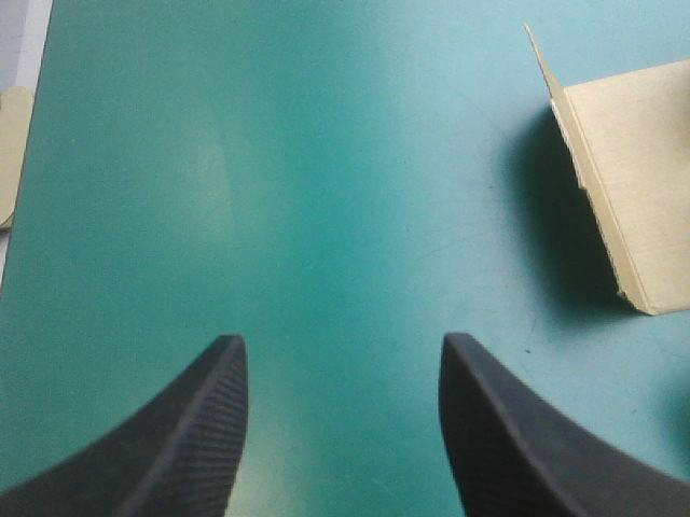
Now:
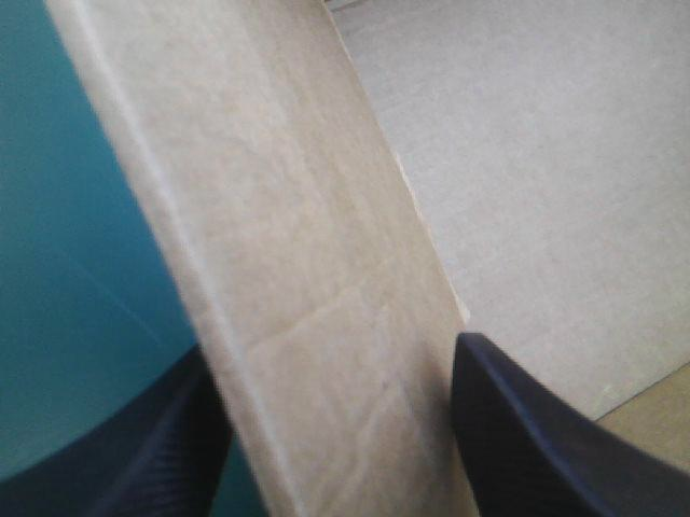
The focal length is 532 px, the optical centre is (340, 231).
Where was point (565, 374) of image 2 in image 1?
out of view
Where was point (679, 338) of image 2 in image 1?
out of view
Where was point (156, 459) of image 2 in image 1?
on the gripper
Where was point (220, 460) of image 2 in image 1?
on the gripper
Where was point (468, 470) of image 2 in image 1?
on the gripper
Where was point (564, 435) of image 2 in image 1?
on the gripper
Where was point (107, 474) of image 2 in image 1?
on the gripper
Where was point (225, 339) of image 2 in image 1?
moved
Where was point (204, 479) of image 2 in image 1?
on the gripper
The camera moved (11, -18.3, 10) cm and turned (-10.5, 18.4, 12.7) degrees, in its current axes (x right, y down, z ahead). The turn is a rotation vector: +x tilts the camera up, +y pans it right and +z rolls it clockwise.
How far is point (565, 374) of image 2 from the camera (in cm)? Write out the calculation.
Match in image 1: out of view, so can't triangulate
Estimated depth ≈ 28.6 cm
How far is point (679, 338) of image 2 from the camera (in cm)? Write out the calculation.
Match in image 1: out of view, so can't triangulate
Estimated depth ≈ 29.4 cm
